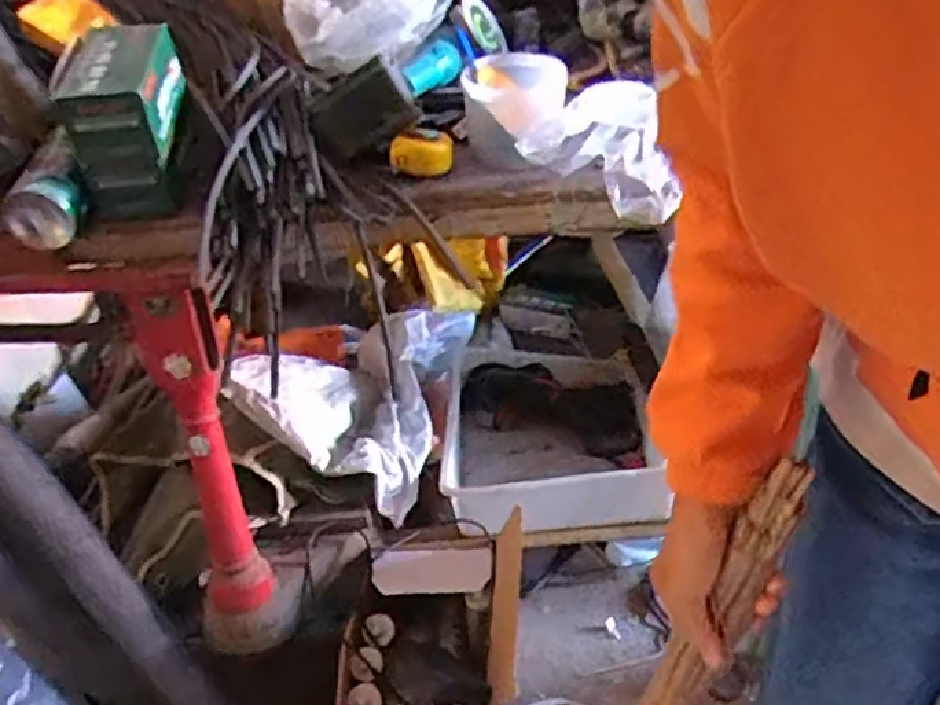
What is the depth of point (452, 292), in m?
1.83
